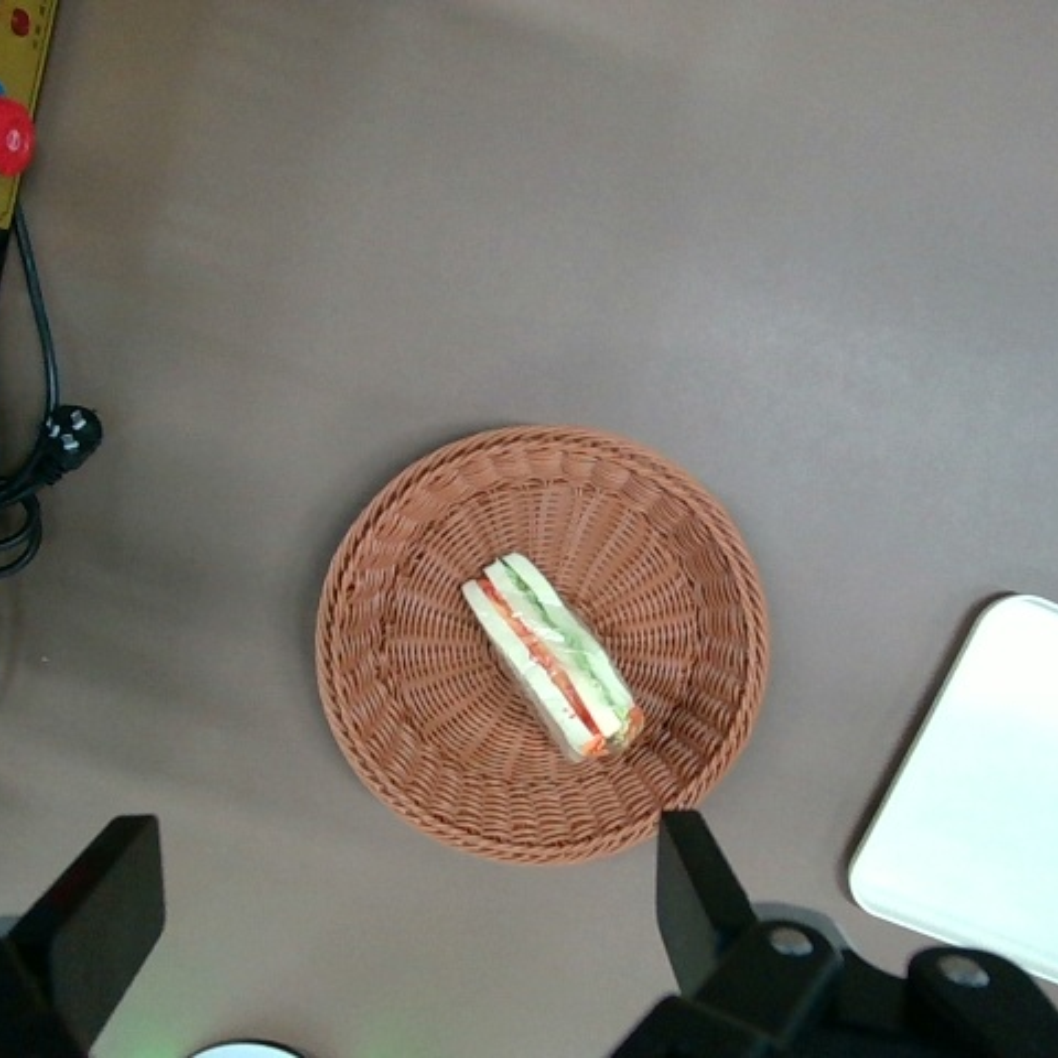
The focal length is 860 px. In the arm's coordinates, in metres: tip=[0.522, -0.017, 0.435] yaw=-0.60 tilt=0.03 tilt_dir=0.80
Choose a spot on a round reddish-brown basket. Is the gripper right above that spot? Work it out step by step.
Round reddish-brown basket: at (402, 728)
Where the gripper would land: (493, 531)
Error right in the image ≈ -0.065 m
Error up in the image ≈ -0.137 m
Image right, in the arm's axes = (cos(yaw), sin(yaw)) = (cos(-0.60), sin(-0.60)) = (0.825, -0.565)
Image up, in the arm's axes = (-sin(yaw), cos(yaw)) = (0.565, 0.825)
Move = error right · image right + error up · image up = -0.065 · (0.825, -0.565) + (-0.137) · (0.565, 0.825) = (-0.131, -0.076) m
Target = tip + move = (0.522, -0.017) + (-0.131, -0.076) = (0.391, -0.093) m
Distance to move = √((-0.131)² + (-0.076)²) = 0.151 m
Lined up (within 0.02 m)? 0.151 ≥ 0.02, so no
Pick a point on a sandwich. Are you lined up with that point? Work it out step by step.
Sandwich: at (549, 660)
Where the gripper would land: (493, 531)
Error right in the image ≈ 0.034 m
Error up in the image ≈ -0.068 m
Image right, in the arm's axes = (cos(yaw), sin(yaw)) = (cos(-0.60), sin(-0.60)) = (0.825, -0.565)
Image up, in the arm's axes = (-sin(yaw), cos(yaw)) = (0.565, 0.825)
Move = error right · image right + error up · image up = 0.034 · (0.825, -0.565) + (-0.068) · (0.565, 0.825) = (-0.010, -0.075) m
Target = tip + move = (0.522, -0.017) + (-0.010, -0.075) = (0.512, -0.092) m
Distance to move = √((-0.010)² + (-0.075)²) = 0.076 m
Lined up (within 0.02 m)? 0.076 ≥ 0.02, so no
